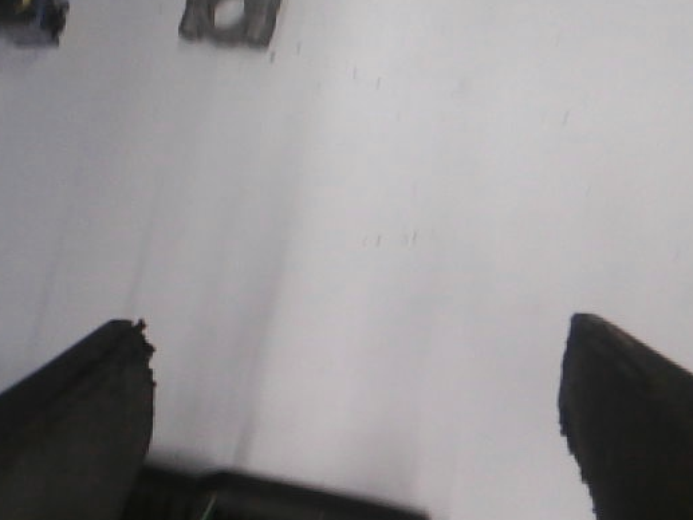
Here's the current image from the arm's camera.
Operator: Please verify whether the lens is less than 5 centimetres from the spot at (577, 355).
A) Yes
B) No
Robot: B)
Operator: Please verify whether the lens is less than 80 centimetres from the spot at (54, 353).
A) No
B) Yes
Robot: B)
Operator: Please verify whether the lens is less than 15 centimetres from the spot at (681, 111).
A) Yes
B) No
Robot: B)
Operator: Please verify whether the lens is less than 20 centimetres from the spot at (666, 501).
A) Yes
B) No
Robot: A)
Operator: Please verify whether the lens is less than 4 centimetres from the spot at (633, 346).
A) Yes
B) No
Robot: B)
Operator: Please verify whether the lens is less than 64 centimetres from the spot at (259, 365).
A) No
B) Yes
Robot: B)
